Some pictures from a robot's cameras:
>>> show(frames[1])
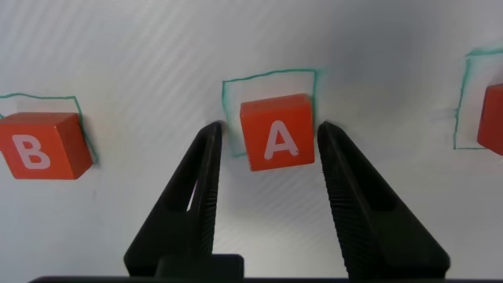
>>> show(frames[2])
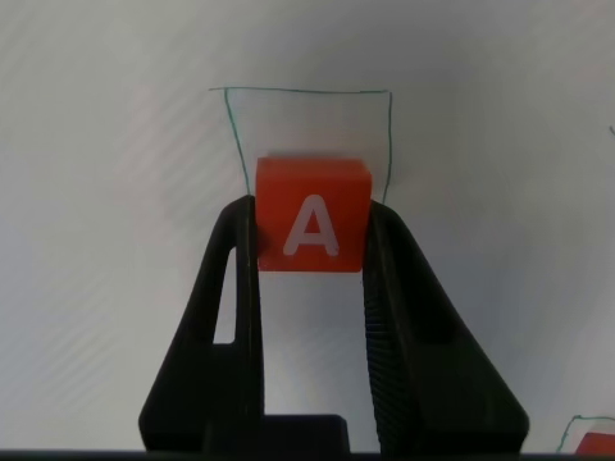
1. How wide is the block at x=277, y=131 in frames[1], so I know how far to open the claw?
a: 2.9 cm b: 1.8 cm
a
